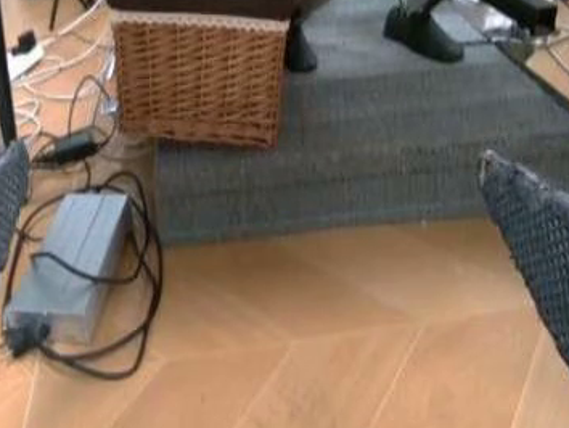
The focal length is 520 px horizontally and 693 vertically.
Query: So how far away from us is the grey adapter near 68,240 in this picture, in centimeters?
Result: 89.2 centimetres.
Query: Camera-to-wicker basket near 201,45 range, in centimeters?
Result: 87.1 centimetres.
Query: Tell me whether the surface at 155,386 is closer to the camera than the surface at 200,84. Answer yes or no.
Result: Yes.
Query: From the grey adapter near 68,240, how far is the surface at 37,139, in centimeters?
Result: 44.6 centimetres.
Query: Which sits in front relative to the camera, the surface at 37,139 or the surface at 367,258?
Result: The surface at 367,258.
